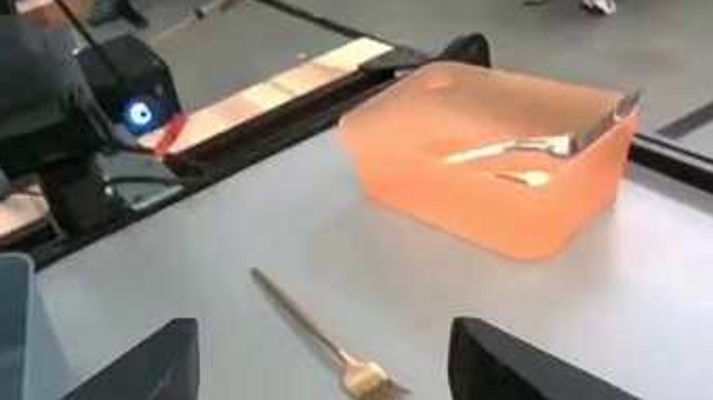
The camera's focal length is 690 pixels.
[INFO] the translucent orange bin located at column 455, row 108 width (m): 0.20
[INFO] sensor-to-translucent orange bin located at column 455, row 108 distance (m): 0.58
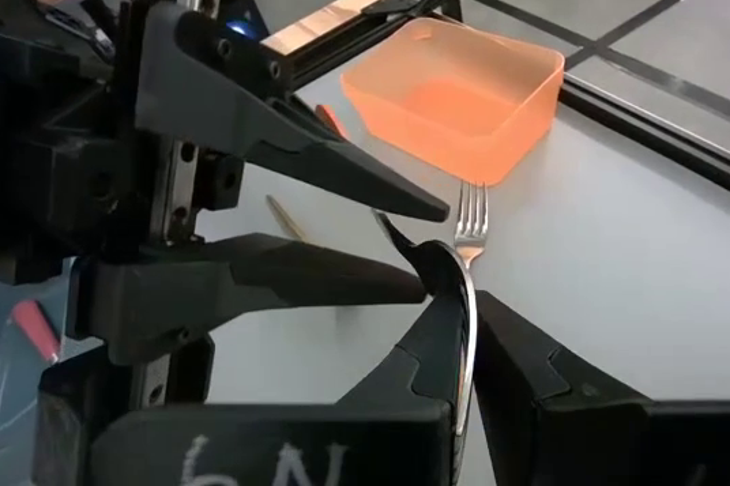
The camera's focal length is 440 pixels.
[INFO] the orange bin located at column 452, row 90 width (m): 0.20
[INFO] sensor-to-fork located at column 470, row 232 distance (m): 0.37
